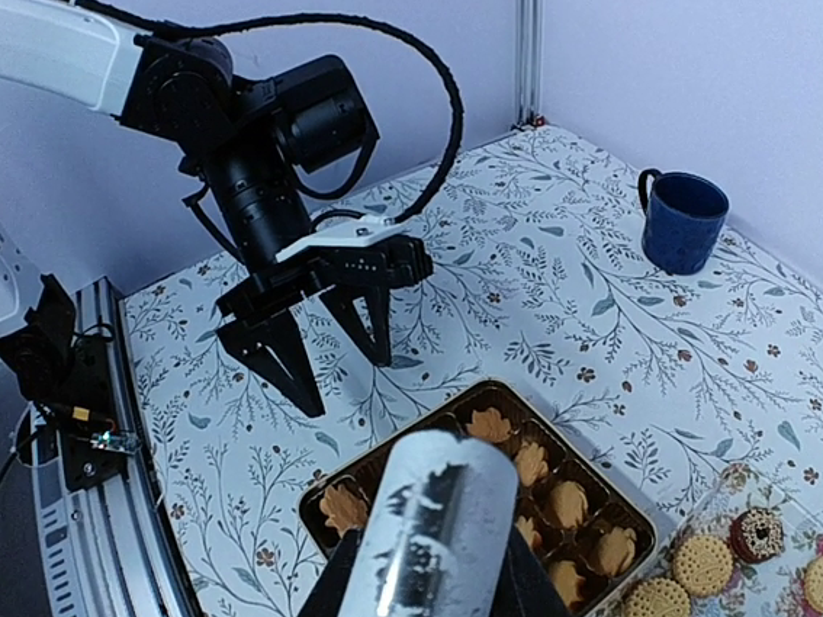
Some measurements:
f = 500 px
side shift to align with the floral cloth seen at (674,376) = 0.231 m to the right.
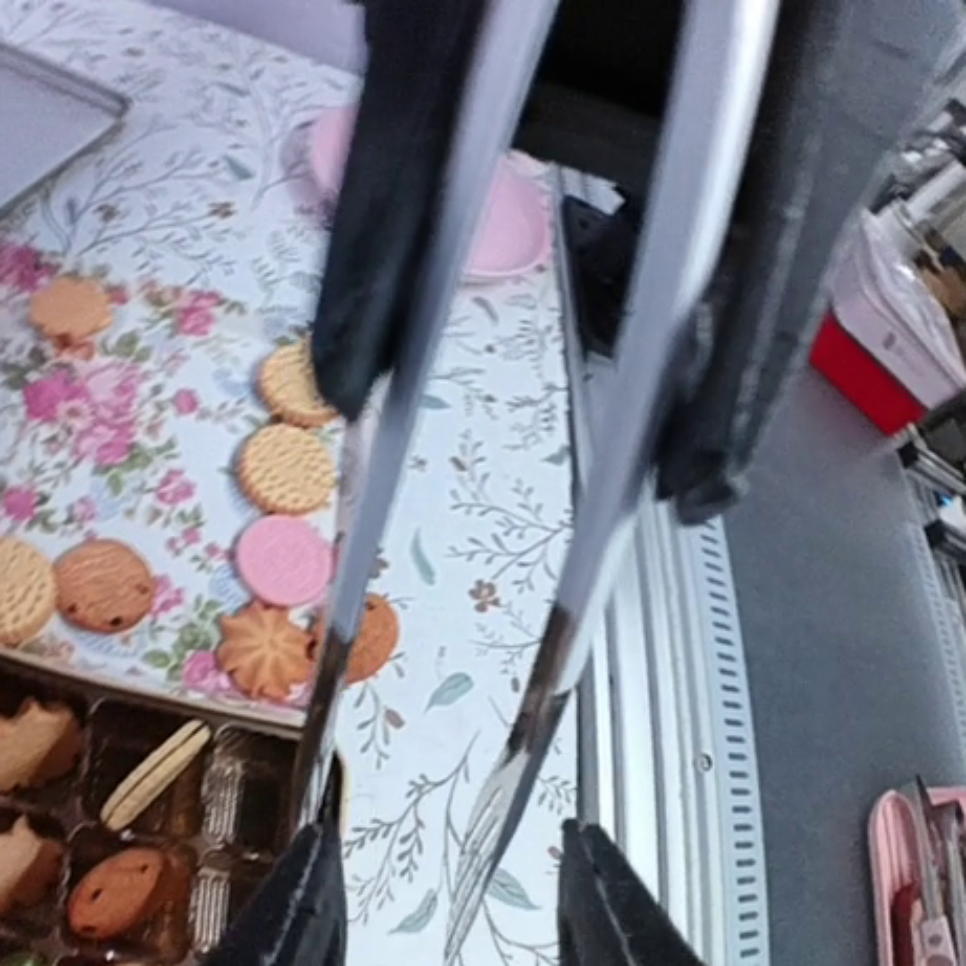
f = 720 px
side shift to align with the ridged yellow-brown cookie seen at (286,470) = 0.079 m to the left.
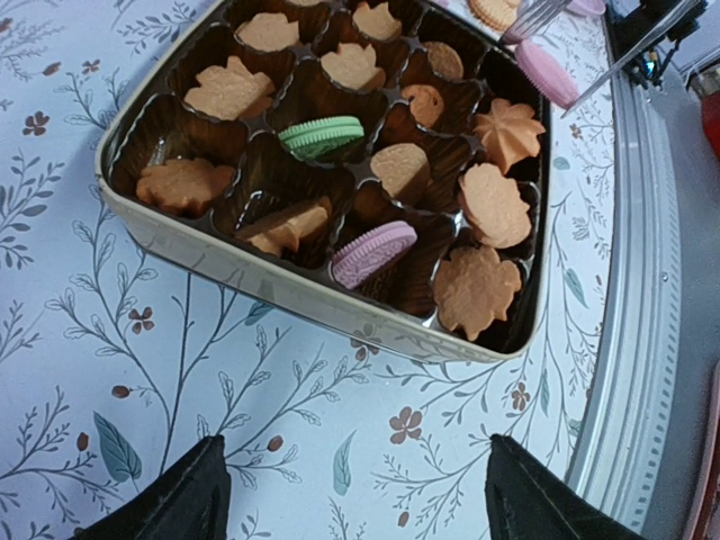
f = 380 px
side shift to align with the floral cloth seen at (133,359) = 0.096 m to the left.
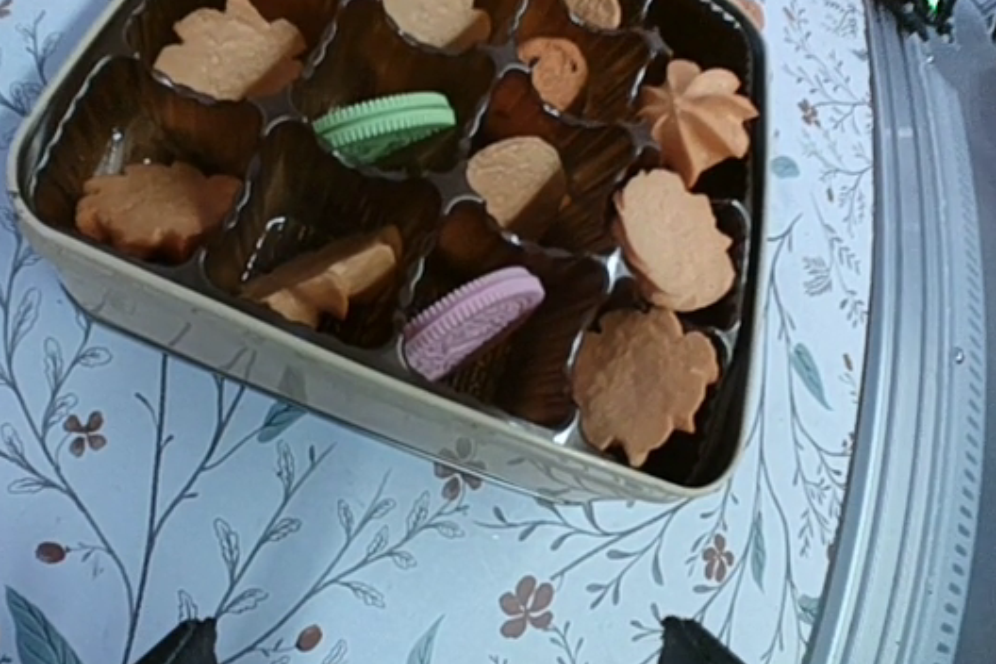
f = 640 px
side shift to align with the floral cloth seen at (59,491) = 0.098 m to the left.
